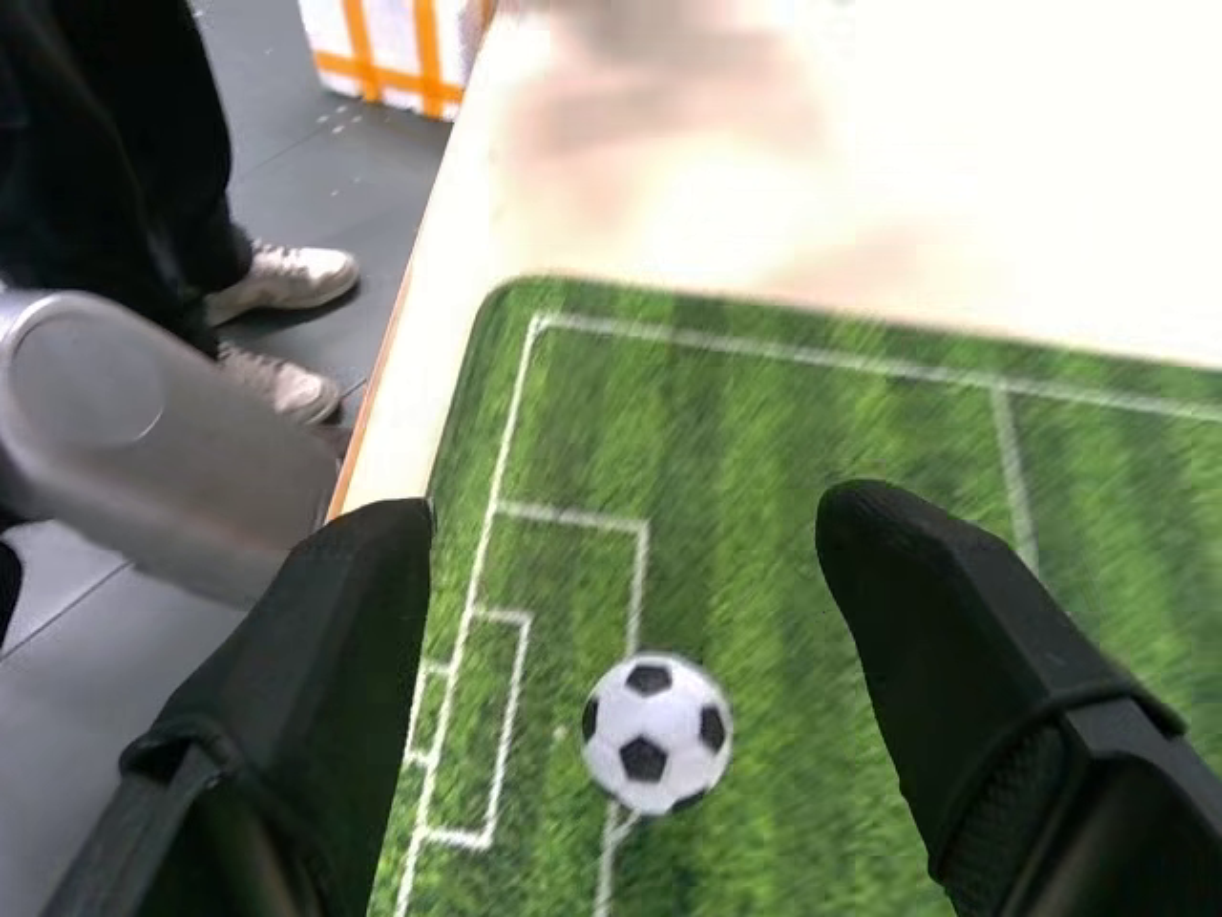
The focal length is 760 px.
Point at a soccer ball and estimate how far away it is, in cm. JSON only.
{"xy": [655, 717], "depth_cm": 11.0}
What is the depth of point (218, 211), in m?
0.84
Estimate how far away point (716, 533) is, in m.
0.15
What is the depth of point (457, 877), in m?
0.12
